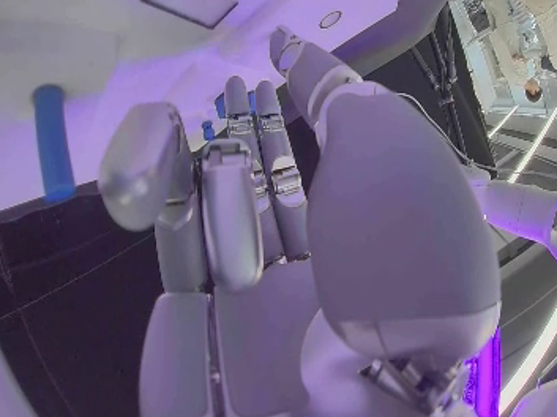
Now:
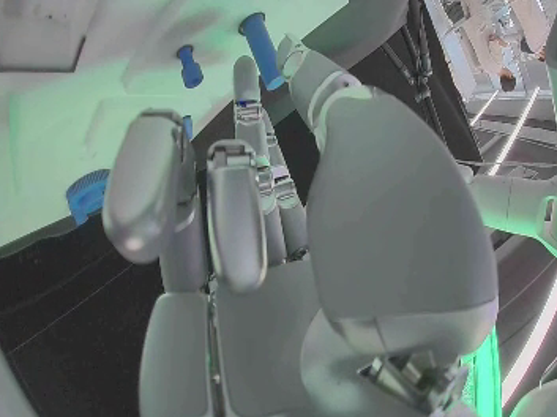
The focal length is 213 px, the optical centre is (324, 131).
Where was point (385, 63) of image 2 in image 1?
[412, 67]
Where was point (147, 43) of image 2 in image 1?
[246, 23]
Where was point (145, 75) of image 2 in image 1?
[233, 50]
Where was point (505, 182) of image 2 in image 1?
[518, 189]
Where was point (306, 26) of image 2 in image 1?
[358, 26]
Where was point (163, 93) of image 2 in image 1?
[238, 69]
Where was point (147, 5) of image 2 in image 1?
out of view
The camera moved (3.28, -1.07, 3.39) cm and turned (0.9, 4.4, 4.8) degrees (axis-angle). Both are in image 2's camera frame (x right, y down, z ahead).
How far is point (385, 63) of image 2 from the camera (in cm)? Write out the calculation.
Match in image 1: (412, 67)
Lens distortion: too large to triangulate
Depth ≈ 68.0 cm
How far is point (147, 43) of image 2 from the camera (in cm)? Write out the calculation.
Match in image 1: (246, 23)
Lens distortion: too large to triangulate
Depth ≈ 9.0 cm
